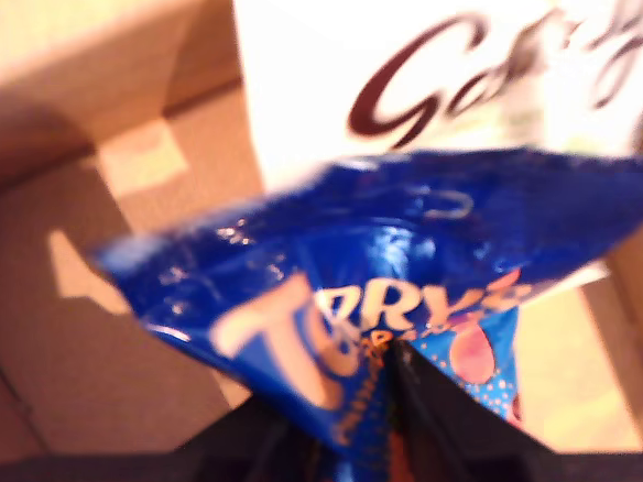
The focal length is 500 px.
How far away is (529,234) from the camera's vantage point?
94 millimetres

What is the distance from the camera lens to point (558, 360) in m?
0.179

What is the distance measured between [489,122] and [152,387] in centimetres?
12.0

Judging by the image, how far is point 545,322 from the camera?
17.7cm

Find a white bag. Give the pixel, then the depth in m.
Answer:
[442,67], 0.096 m

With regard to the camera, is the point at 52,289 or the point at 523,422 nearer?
the point at 52,289

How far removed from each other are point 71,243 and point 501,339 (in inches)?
4.73

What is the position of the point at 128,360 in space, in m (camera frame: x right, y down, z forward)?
(-0.057, 0.036, 0.150)

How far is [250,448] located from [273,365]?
1.5cm

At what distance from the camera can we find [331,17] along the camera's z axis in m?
0.087

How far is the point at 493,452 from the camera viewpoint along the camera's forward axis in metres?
0.075

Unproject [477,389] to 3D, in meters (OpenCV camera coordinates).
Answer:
(0.036, 0.034, 0.112)

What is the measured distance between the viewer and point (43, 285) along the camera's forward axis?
5.73 inches

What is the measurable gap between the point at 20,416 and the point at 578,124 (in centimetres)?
16.5

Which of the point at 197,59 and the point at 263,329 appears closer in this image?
the point at 263,329

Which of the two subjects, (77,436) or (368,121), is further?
(77,436)

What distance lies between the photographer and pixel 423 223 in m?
0.093

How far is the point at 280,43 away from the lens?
0.286ft
